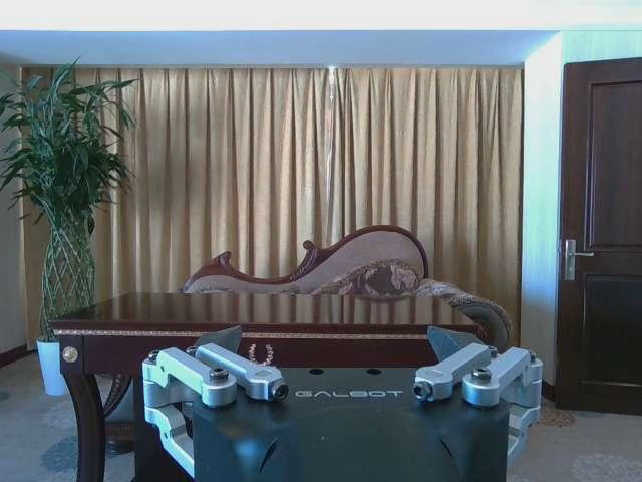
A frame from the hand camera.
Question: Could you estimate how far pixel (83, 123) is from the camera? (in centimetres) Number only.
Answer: 264.3

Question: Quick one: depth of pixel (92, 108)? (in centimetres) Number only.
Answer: 261.1

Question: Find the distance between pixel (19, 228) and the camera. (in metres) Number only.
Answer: 3.187

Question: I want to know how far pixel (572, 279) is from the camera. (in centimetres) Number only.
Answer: 229.2

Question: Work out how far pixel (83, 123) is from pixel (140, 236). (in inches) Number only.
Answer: 38.1

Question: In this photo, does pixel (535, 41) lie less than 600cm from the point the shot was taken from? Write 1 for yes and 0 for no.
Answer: 1

